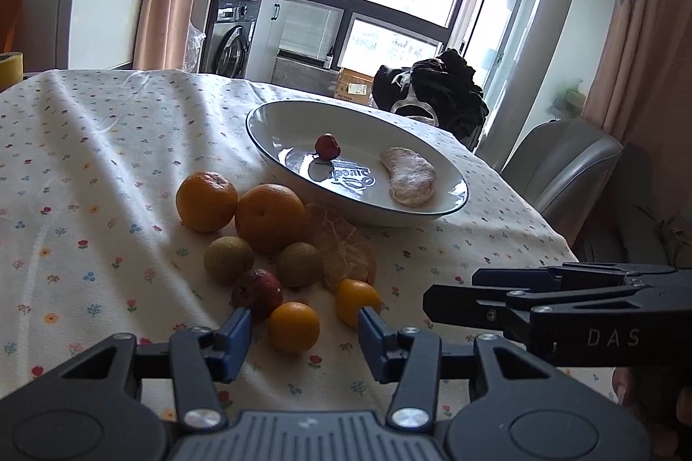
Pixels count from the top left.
Prompt: In the robot's view, is the small orange fruit seen at (205, 199) wider than 2.2 inches?
Response: no

Prompt: Destination is the flower-print cloth seen at (60, 244). Moving the small dark red fruit seen at (327, 148) there: closer to the camera or farther from the camera?
Response: closer

Prompt: Relative to the plate seen at (351, 184), how far left/right, up/down and forward/back is the peeled segment seen at (343, 246), using the camera's directions?
Response: 0.7 inches to the left, 2.0 inches down, 3.8 inches back

Prompt: hey, in this photo is the small orange fruit seen at (205, 199) on the left or right side of the plate seen at (351, 184)?
Response: left

